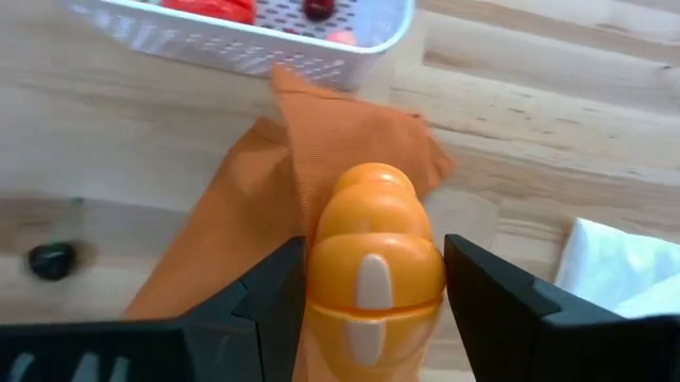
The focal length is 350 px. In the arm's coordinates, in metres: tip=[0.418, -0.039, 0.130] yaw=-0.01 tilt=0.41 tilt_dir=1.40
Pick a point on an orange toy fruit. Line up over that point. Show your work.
Orange toy fruit: pixel (372, 266)
Spot straight below the gripper: (380, 249)
Offset right in the image ≈ -0.006 m
Offset up in the image ≈ -0.001 m
Image right, in the arm's axes = (cos(yaw), sin(yaw)) = (cos(-0.01), sin(-0.01)) = (1.000, -0.010)
Image up, in the arm's axes = (-sin(yaw), cos(yaw)) = (0.010, 1.000)
Move = offset right * image right + offset up * image up = -0.006 * (1.000, -0.010) + (-0.001) * (0.010, 1.000) = (-0.006, -0.001) m
Target = tip + move = (0.418, -0.039) + (-0.006, -0.001) = (0.412, -0.040) m
Length of the move = sqrt((-0.006)^2 + (-0.001)^2) = 0.006 m
Lined up to begin with (within 0.02 m)? 0.006 < 0.02, so yes
